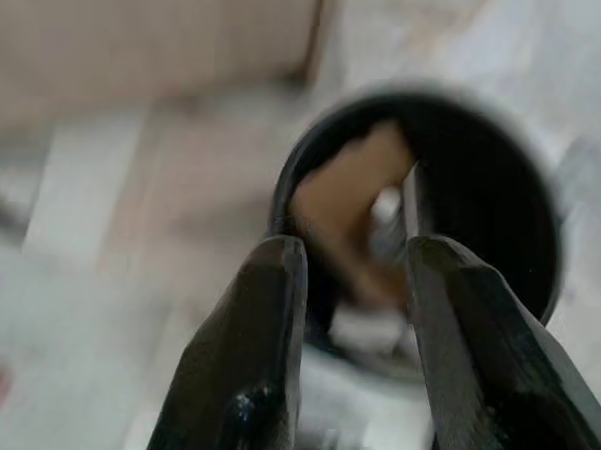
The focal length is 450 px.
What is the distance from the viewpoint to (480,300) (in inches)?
2.63

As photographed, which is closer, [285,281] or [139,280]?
[285,281]

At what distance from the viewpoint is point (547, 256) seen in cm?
41.9

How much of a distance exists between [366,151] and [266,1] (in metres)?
0.212

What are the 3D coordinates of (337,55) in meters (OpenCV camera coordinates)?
(0.065, -0.293, 0.758)

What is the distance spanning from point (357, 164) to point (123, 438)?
497 mm

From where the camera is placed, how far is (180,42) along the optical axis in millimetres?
549

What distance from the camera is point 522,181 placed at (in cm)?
45.7

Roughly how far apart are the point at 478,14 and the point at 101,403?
34.53 inches

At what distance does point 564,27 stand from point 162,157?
0.744 meters

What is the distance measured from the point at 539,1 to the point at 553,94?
17.7cm

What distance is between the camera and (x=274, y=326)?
64 mm

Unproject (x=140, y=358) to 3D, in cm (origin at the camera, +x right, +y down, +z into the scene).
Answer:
(-22.7, 19.0, 64.9)

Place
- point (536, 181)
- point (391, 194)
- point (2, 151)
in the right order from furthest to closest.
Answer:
point (2, 151) > point (391, 194) > point (536, 181)

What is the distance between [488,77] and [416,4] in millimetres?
182

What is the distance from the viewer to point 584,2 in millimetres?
784

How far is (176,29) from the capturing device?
0.514 metres

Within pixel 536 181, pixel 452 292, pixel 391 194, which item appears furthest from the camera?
pixel 391 194

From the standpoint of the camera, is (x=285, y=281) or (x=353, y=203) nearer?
(x=285, y=281)

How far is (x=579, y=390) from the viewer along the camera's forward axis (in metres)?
0.058

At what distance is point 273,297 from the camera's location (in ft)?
0.226

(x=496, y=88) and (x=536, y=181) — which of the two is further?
(x=496, y=88)

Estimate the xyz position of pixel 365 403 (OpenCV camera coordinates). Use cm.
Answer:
(9.4, 25.9, 64.7)
